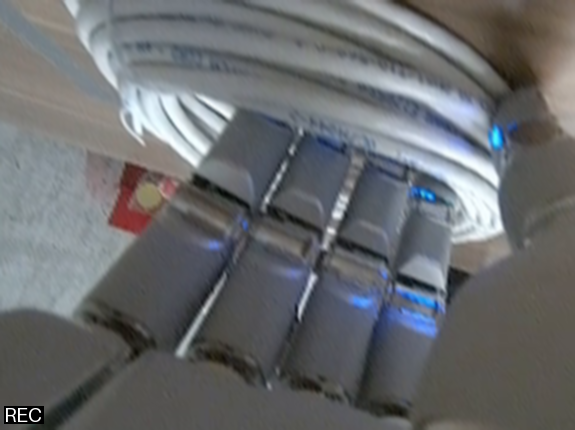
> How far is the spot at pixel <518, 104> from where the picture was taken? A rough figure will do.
About 11cm.
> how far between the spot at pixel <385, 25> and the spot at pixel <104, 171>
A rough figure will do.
About 84cm, straight-line.
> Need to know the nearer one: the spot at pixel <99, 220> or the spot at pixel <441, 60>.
The spot at pixel <441, 60> is closer to the camera.
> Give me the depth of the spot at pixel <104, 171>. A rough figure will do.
Approximately 91cm.
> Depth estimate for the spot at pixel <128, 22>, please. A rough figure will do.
That's 14cm.
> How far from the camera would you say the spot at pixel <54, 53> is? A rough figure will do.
Depth: 28cm.
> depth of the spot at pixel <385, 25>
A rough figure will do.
It's roughly 12cm from the lens.
